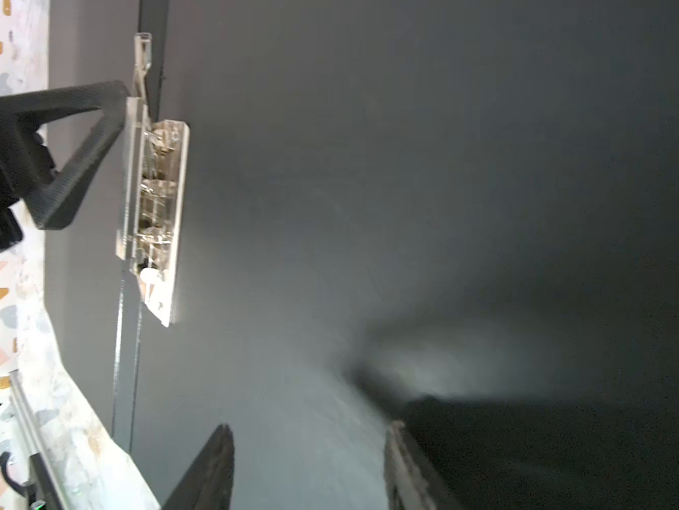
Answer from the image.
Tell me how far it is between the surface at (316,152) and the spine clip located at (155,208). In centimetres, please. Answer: 11.8cm
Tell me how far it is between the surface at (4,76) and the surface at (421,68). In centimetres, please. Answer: 69.4cm
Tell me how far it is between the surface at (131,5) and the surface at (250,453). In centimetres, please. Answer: 23.0cm
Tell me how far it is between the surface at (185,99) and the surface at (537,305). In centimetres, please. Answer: 16.0cm
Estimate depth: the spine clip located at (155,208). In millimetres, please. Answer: 178mm
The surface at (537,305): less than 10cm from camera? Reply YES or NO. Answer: YES
